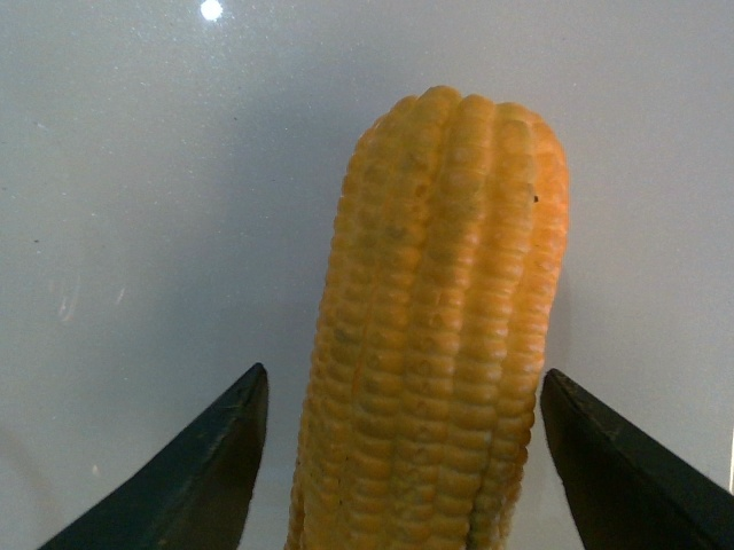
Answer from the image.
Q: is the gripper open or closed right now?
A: Open, fingers apart
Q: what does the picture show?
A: A yellow-orange ear of corn on a glossy grey surface, with two dark gripper fingers at the lower left and right.
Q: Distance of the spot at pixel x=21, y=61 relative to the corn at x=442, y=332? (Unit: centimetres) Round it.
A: 14
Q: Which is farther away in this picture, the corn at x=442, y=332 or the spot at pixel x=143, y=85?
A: spot at pixel x=143, y=85
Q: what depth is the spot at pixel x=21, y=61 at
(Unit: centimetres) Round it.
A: 13
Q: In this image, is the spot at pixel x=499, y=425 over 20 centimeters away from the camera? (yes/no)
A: No.
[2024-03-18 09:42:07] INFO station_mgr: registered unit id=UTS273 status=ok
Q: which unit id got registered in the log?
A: UTS273
